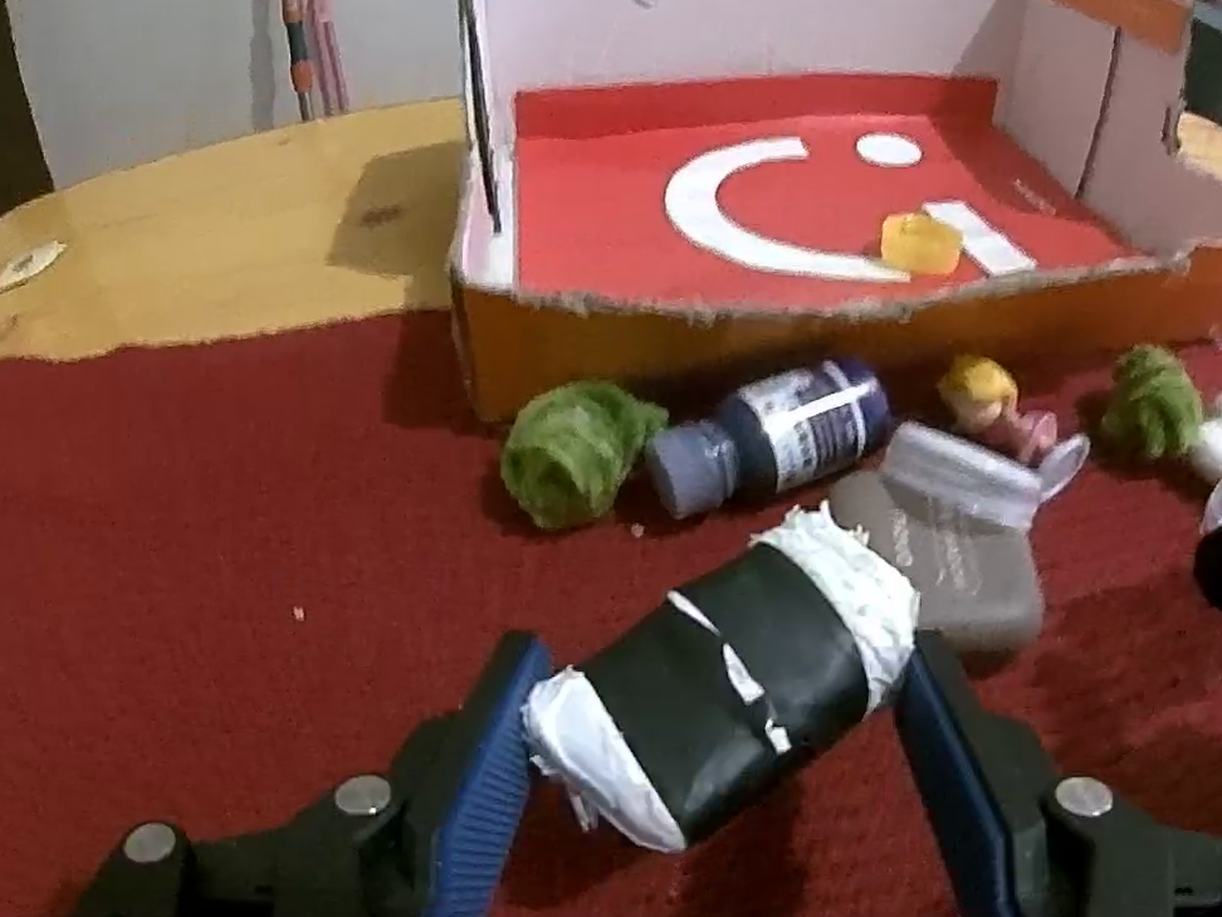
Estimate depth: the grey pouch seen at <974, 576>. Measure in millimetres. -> 156 mm.
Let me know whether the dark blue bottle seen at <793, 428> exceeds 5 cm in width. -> Nope.
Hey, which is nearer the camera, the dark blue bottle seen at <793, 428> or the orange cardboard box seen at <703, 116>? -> The dark blue bottle.
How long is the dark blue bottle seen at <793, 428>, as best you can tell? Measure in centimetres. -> 6.2 cm.
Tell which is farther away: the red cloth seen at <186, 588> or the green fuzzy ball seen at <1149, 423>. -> The green fuzzy ball.
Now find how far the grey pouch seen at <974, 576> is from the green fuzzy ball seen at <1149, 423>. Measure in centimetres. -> 8.6 cm.
